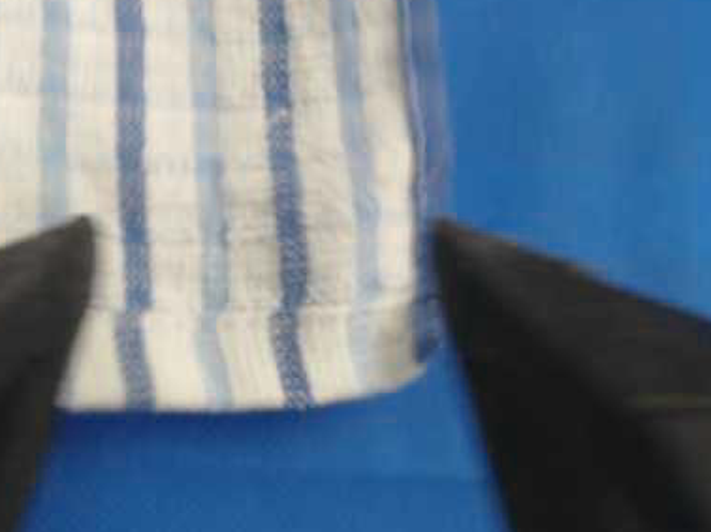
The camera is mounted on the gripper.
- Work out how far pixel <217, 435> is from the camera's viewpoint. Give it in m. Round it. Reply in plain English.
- Close to 0.21 meters.
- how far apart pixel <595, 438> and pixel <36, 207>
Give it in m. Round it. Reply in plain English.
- Best guess: 0.12 meters.
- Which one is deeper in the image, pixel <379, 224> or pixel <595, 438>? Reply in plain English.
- pixel <379, 224>
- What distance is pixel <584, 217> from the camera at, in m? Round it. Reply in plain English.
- Approximately 0.24 meters.
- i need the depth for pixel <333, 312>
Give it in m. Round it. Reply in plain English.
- Approximately 0.21 meters.
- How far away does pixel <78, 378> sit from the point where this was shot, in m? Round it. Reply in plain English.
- It's about 0.19 meters away.
